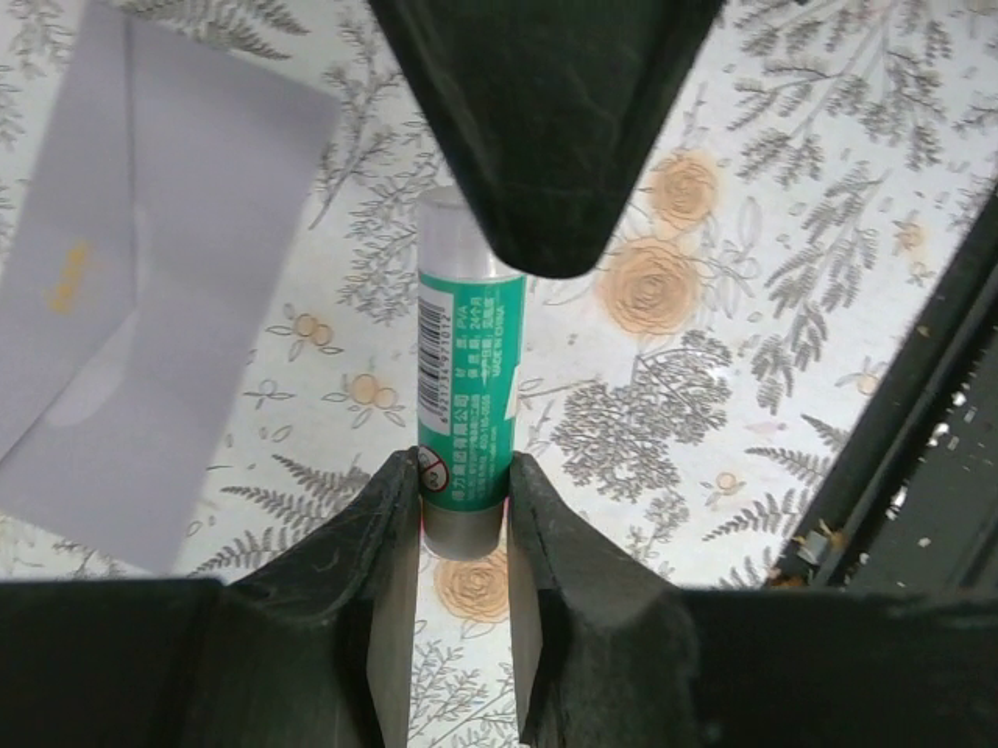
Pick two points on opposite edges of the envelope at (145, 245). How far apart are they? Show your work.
Real size ~ 21.9 cm
Edges: (44, 527), (216, 52)
Size in the image = sqrt((216 - 44)**2 + (527 - 52)**2) = 505 px
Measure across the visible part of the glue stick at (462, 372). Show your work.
Real size ~ 1.8 cm
Edges: (418, 373), (516, 372)
Size in the image = sqrt((516 - 418)**2 + (373 - 372)**2) = 98 px
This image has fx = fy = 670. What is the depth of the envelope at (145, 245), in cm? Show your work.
Distance from the camera = focal length * real size / size in the image = 670 * 21.9 / 505 = 29.1 cm
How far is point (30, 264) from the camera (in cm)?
28.3
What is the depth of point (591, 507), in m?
0.294
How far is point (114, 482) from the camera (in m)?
0.294
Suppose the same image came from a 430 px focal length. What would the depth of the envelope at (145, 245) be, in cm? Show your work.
Distance from the camera = focal length * real size / size in the image = 430 * 21.9 / 505 = 18.6 cm
